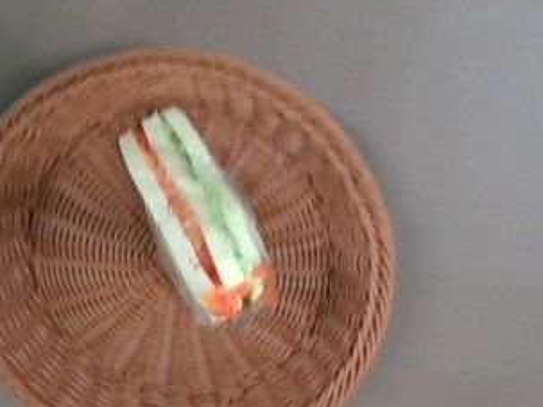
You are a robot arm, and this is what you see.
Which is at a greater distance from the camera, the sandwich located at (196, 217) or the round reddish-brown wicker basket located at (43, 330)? round reddish-brown wicker basket
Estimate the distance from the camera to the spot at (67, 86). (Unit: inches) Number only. 17.0
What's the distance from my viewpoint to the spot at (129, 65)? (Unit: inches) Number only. 16.8
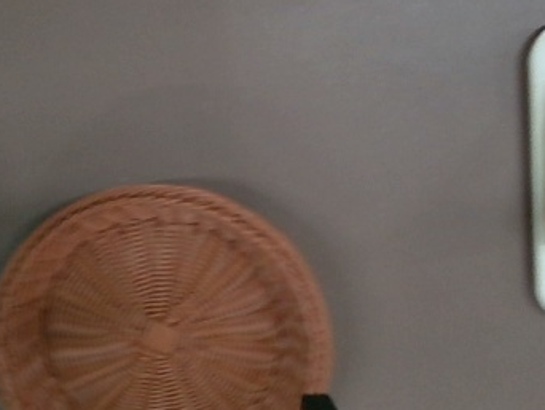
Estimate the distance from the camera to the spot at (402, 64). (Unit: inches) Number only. 21.4
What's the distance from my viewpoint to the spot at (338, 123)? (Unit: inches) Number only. 21.6
